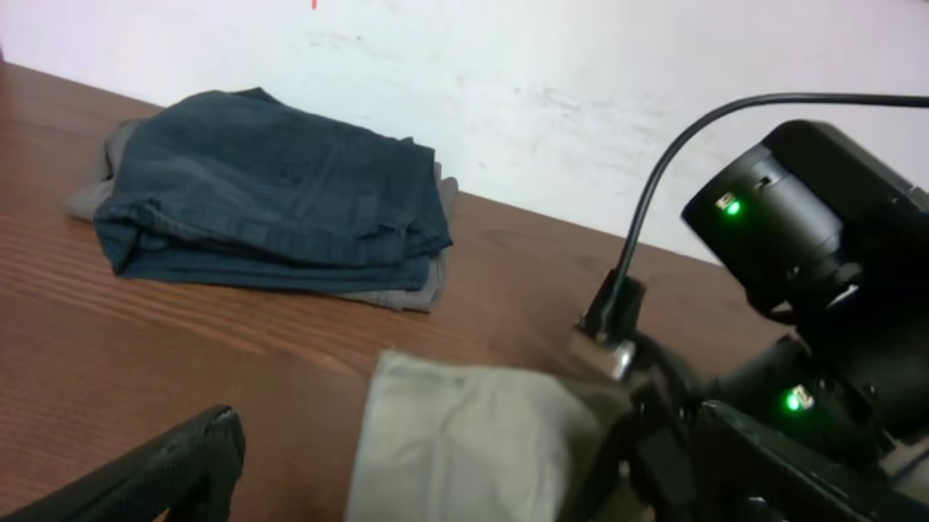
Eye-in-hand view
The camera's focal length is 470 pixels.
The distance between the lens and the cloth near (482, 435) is 0.293 metres.
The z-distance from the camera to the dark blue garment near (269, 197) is 0.382 metres.
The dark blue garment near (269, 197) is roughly 0.257 metres across.
